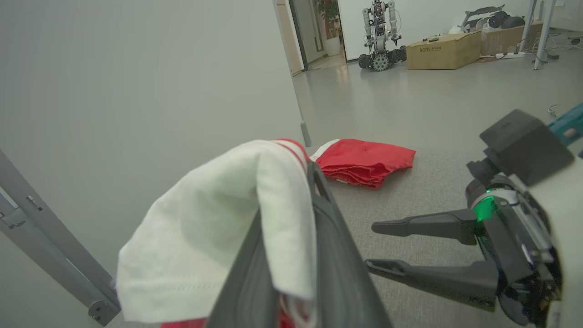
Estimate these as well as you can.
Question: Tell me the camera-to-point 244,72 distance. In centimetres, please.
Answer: roughly 82.4 cm

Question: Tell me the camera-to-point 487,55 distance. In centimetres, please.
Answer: roughly 208.4 cm

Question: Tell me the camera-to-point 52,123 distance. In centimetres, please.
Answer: roughly 40.2 cm

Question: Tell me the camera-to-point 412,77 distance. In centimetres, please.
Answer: roughly 211.9 cm

